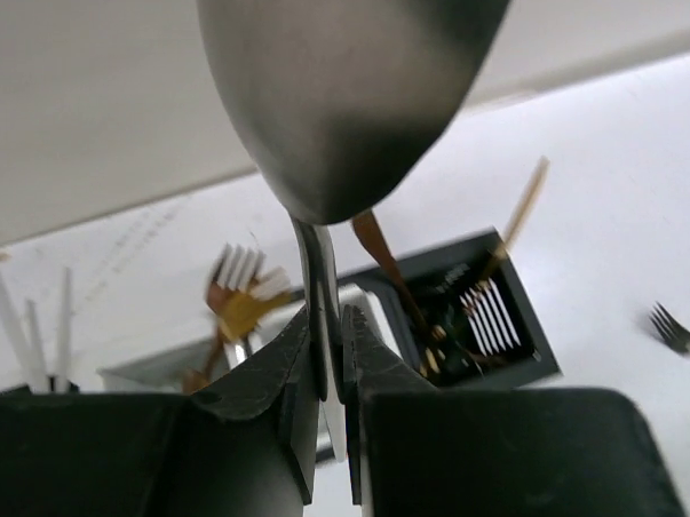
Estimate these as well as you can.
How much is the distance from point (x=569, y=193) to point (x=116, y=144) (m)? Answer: ~0.44 m
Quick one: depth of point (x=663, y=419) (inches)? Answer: ~16 in
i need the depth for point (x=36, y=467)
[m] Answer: ~0.03 m
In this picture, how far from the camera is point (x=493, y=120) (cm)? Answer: ~50 cm
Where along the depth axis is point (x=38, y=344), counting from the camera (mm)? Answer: ~390 mm
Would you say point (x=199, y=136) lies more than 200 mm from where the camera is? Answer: yes
